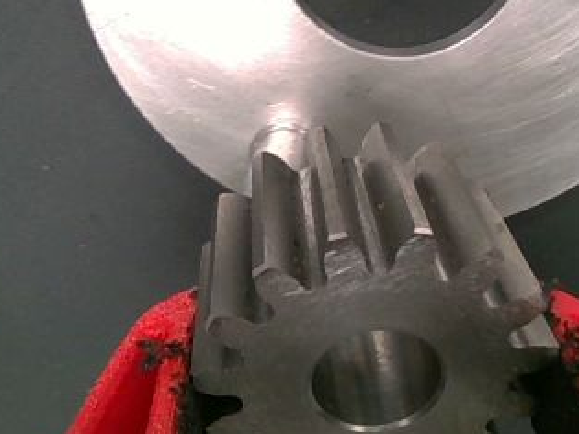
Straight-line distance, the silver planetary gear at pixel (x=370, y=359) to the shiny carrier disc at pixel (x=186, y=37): 8.4 cm.
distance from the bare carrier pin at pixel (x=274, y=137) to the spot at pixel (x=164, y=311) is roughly 7.2 cm
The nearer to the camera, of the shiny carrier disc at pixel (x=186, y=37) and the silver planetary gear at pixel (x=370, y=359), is the silver planetary gear.
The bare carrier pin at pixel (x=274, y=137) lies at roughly 15.2 cm from the camera.
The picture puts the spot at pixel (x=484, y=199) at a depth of 8.8 cm.
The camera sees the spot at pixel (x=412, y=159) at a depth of 9.5 cm.
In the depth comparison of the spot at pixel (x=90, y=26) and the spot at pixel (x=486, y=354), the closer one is the spot at pixel (x=486, y=354).
